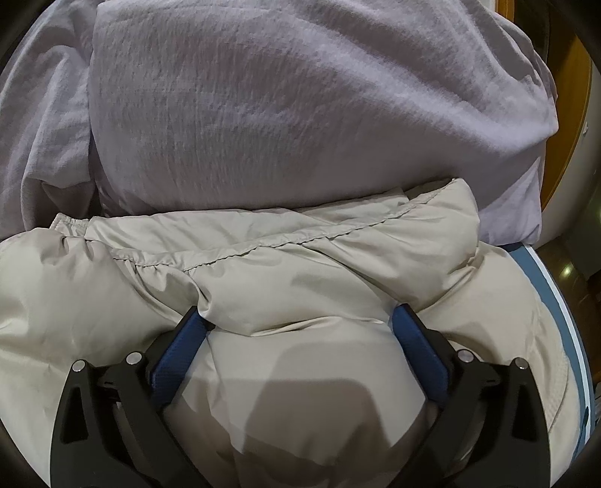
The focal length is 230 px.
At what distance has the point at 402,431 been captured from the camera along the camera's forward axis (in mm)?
60

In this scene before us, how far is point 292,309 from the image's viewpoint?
10.2 centimetres

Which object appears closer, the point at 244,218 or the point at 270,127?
the point at 270,127

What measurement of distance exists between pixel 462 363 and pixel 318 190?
11.1cm

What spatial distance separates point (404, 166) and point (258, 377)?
0.138 metres

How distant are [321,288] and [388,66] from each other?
0.121 m

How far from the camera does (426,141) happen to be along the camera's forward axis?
0.114 meters

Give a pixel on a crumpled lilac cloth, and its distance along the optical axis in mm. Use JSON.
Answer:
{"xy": [300, 113], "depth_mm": 93}

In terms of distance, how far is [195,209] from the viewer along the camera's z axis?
0.129 metres

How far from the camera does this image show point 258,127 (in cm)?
9.6

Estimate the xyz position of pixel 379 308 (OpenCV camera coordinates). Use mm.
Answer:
(40, 32, 109)

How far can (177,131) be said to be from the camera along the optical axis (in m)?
0.091

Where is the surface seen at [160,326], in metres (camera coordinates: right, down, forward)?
(-0.071, 0.042, 0.096)

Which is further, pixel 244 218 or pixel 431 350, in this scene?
pixel 244 218

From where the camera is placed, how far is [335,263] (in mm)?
102

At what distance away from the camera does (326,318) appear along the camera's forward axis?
107mm

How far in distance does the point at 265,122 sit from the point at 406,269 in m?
0.095

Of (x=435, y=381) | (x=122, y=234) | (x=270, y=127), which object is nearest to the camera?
(x=435, y=381)
